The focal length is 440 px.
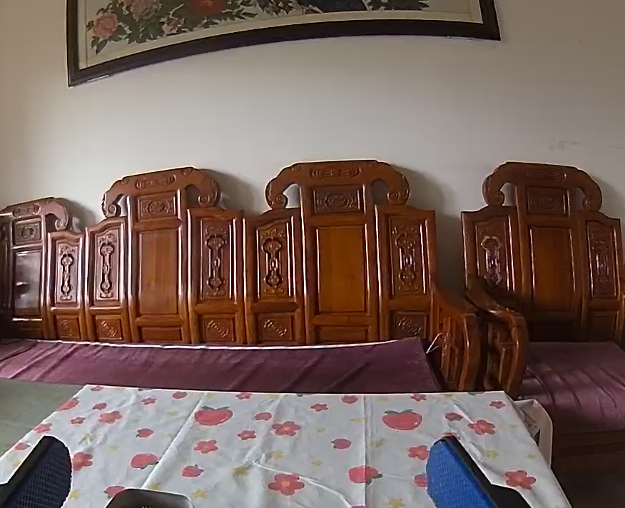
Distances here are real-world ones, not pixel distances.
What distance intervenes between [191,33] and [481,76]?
1133 mm

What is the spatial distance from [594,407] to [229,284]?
4.223ft

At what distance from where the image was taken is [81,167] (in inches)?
67.90

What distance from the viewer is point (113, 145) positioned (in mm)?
1697

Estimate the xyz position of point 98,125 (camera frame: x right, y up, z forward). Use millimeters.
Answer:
(-898, 586, 1690)

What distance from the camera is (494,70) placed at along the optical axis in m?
1.501

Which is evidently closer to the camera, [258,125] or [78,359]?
[78,359]

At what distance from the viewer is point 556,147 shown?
1.510 meters

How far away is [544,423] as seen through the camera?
0.905m

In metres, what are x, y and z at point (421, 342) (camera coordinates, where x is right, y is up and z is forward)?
(0.386, -0.297, 1.489)

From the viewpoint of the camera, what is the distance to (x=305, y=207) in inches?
63.05

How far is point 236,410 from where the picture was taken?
0.854 m

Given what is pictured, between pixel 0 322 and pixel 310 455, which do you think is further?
pixel 0 322

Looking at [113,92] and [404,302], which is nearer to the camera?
[404,302]

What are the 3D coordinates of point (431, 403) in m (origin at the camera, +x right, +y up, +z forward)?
(0.255, -0.301, 0.856)

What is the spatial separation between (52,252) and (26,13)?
1272 millimetres

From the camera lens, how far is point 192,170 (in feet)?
5.401

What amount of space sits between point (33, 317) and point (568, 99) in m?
2.490

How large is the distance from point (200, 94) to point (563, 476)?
69.99 inches

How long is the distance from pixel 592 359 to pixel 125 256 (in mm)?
1782

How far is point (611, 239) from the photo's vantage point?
1.446 metres

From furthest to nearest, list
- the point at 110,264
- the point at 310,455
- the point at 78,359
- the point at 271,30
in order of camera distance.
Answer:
the point at 110,264
the point at 271,30
the point at 78,359
the point at 310,455

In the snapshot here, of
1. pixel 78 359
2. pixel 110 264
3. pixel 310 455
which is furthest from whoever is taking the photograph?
pixel 110 264
